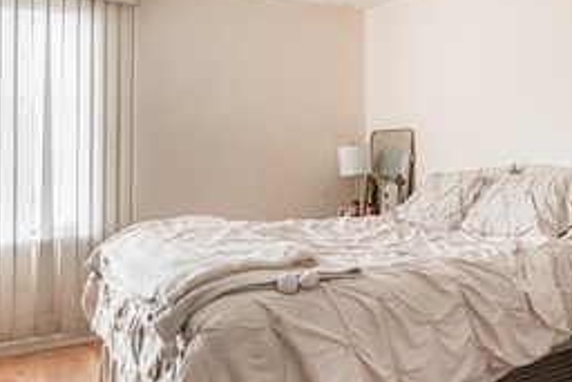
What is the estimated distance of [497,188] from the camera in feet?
10.6

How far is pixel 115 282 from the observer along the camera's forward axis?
3000 millimetres

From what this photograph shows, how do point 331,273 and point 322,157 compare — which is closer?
point 331,273

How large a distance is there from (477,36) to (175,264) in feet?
8.73

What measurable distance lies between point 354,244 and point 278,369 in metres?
1.21

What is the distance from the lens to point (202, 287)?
197 cm

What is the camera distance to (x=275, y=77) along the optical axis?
5.02 meters

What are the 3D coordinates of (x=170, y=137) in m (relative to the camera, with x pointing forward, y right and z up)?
(4.73, -0.77, 0.40)

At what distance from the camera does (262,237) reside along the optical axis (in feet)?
10.1

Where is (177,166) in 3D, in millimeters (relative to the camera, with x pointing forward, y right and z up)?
(4762, -728, 194)

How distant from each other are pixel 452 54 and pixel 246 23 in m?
1.66

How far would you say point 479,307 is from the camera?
212 cm

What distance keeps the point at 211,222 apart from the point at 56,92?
1642mm

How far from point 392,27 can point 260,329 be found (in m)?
3.73

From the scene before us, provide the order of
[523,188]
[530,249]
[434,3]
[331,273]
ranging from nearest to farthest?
[331,273] → [530,249] → [523,188] → [434,3]

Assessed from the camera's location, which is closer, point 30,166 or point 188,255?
point 188,255

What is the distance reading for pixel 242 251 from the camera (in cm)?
253

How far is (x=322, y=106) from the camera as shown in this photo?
5.21 meters

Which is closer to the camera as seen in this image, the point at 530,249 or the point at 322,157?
the point at 530,249

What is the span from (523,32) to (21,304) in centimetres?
365

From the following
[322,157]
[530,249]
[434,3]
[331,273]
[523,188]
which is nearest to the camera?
[331,273]

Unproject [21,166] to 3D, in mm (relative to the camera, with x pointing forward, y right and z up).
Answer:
(4388, -1591, 174)

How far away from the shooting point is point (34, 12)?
14.3ft
